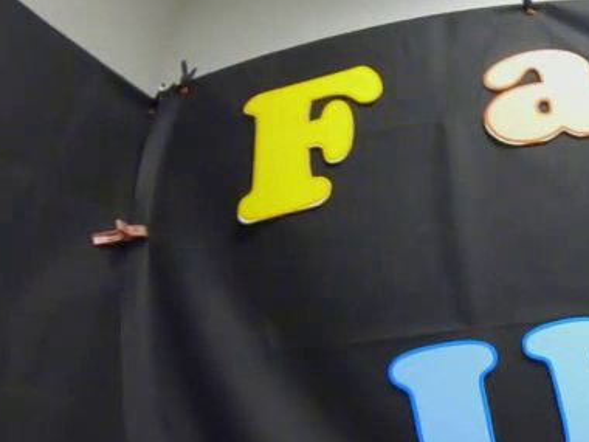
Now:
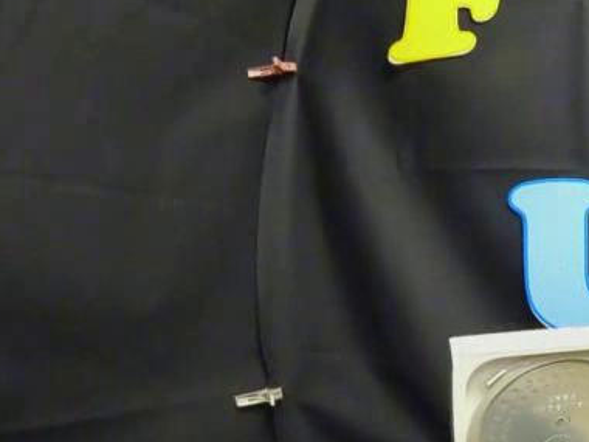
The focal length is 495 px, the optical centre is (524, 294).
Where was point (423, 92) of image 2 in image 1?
[280, 255]
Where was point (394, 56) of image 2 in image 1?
[245, 214]
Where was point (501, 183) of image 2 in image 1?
[379, 357]
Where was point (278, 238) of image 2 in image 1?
[148, 427]
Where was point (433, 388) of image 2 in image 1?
out of view
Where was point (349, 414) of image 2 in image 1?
out of view
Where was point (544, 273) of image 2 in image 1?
out of view
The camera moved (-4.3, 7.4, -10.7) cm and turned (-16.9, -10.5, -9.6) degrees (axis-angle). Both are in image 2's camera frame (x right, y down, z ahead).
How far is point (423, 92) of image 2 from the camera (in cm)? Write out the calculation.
Match in image 1: (280, 255)
Lens distortion: too large to triangulate
Depth by eye ≈ 87.6 cm
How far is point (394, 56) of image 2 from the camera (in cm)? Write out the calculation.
Match in image 1: (245, 214)
Lens distortion: too large to triangulate
Depth by eye ≈ 88.0 cm
